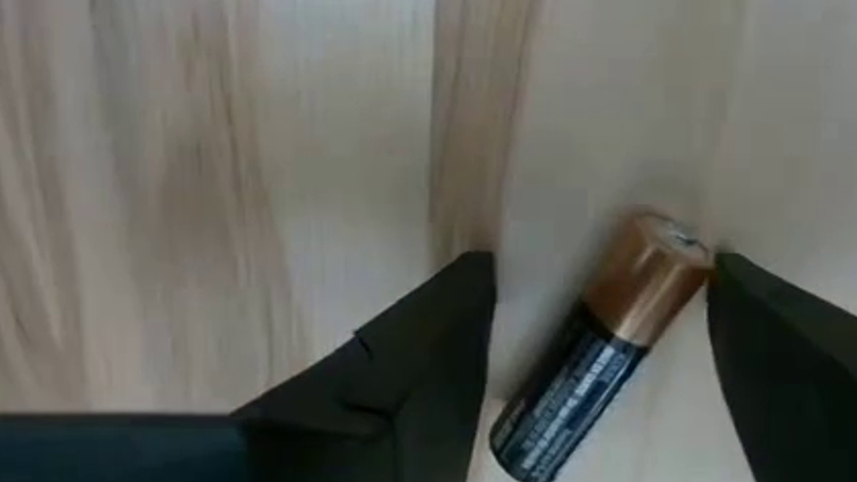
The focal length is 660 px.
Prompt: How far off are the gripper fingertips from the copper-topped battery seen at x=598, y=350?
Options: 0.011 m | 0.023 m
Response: 0.011 m

